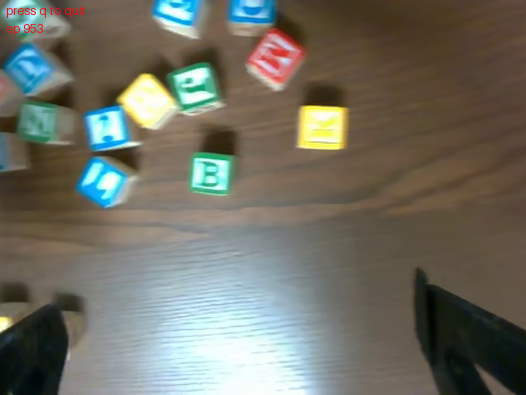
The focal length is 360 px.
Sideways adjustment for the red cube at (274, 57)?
Right by 1.2 inches
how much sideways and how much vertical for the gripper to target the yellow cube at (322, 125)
Right by 2.6 inches, up by 0.4 inches
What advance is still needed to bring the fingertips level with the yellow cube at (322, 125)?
7.2 inches
